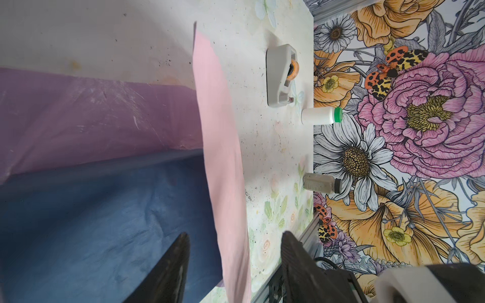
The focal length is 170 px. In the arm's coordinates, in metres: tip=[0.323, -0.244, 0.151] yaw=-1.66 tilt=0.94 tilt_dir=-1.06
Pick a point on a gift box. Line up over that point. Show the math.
Gift box: at (91, 209)
Where the gripper would land: (174, 214)
Error right in the picture ≈ -0.052 m
Error up in the picture ≈ 0.016 m
Picture right, in the arm's axes = (cos(yaw), sin(yaw)) = (cos(-1.66), sin(-1.66)) = (-0.089, -0.996)
Picture up, in the arm's axes = (-sin(yaw), cos(yaw)) = (0.996, -0.089)
Move = error right × picture right + error up × picture up = -0.052 × (-0.089, -0.996) + 0.016 × (0.996, -0.089) = (0.021, 0.050) m
New position = tip + move = (0.323, -0.244) + (0.021, 0.050) = (0.344, -0.194) m
Length of the move = √(0.021² + 0.050²) = 0.054 m
Lined up already (within 0.02 m)? 0.054 ≥ 0.02, so no
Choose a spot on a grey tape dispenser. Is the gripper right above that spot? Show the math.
Grey tape dispenser: at (279, 76)
Where the gripper would land: (174, 214)
Error right in the picture ≈ 0.261 m
Error up in the picture ≈ 0.191 m
Picture right, in the arm's axes = (cos(yaw), sin(yaw)) = (cos(-1.66), sin(-1.66)) = (-0.089, -0.996)
Picture up, in the arm's axes = (-sin(yaw), cos(yaw)) = (0.996, -0.089)
Move = error right × picture right + error up × picture up = 0.261 × (-0.089, -0.996) + 0.191 × (0.996, -0.089) = (0.167, -0.277) m
New position = tip + move = (0.323, -0.244) + (0.167, -0.277) = (0.490, -0.521) m
Length of the move = √(0.167² + (-0.277)²) = 0.323 m
Lined up (within 0.02 m)? 0.323 ≥ 0.02, so no
